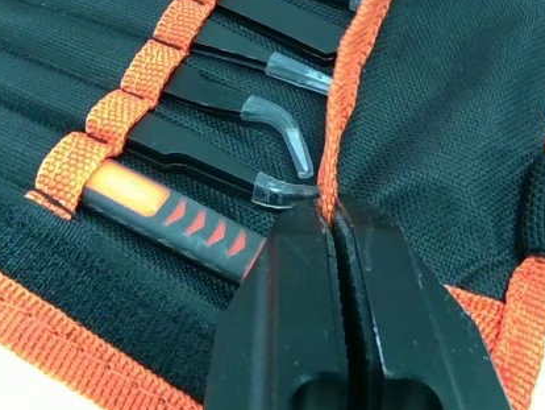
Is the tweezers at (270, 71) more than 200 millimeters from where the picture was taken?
No
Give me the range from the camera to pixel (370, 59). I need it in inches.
4.8
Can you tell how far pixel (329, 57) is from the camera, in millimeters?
123
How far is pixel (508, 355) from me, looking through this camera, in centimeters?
9.5
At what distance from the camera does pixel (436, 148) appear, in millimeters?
110
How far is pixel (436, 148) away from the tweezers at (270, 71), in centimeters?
4.2
